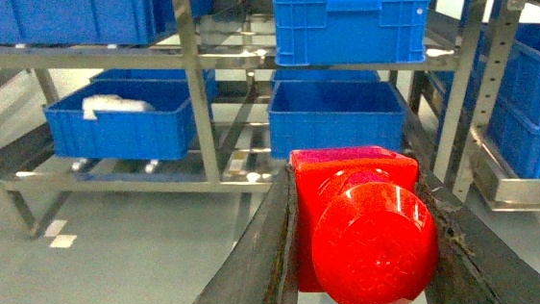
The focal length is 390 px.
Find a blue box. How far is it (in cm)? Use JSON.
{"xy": [342, 12], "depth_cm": 76.7}
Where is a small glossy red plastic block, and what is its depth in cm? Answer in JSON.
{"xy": [368, 240], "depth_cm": 7.1}
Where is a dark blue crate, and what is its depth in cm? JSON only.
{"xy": [312, 114], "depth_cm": 116.2}
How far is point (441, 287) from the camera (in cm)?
7.2
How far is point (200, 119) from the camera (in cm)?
101.7
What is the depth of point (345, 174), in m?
0.090
